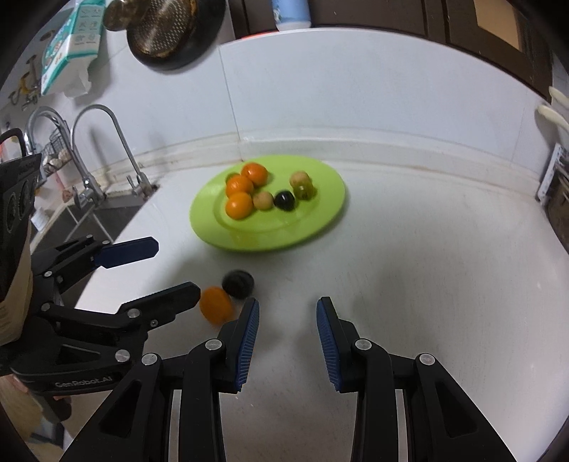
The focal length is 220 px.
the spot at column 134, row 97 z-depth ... 13 in
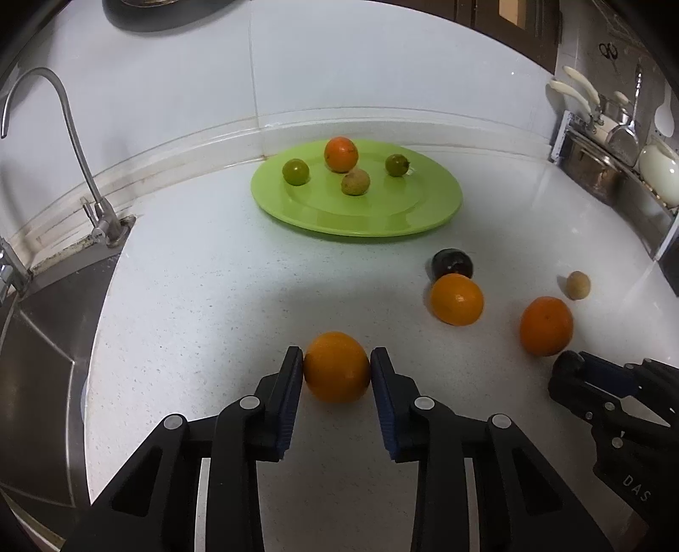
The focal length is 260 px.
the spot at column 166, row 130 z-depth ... 10 in
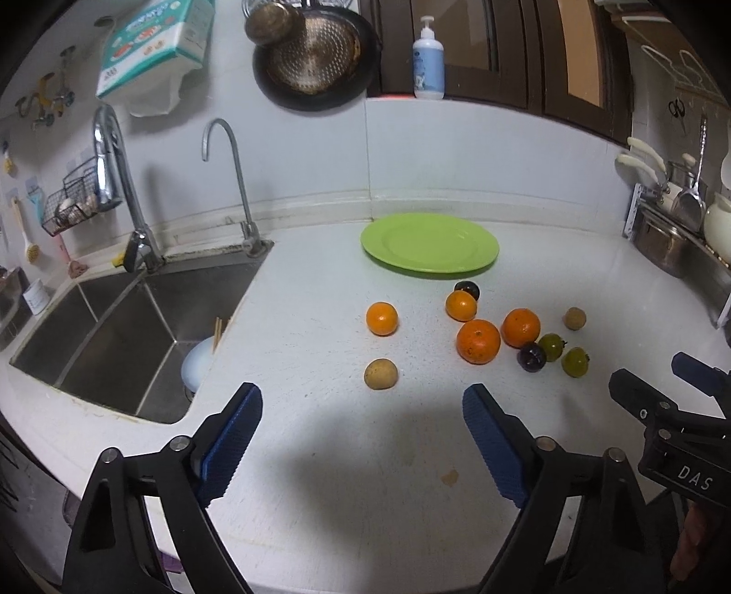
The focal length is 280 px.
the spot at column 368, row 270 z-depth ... 15 in
